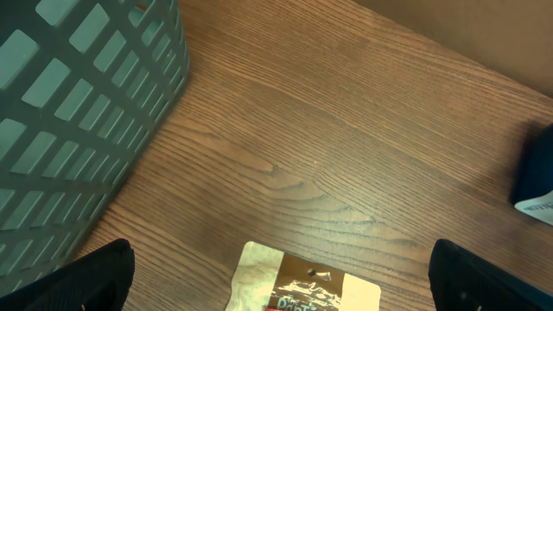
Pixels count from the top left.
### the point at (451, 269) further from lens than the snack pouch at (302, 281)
No.

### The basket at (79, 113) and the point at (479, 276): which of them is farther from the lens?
The basket at (79, 113).

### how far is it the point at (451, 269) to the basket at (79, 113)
21.2 centimeters.

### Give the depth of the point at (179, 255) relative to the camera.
30.3 centimeters.

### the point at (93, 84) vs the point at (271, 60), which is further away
The point at (271, 60).

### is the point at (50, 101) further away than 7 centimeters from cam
Yes.

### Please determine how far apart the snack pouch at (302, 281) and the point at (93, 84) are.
25.7 centimeters.

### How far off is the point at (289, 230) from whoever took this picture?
31.5 centimeters.

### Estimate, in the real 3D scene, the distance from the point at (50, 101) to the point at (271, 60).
25.4 centimeters.

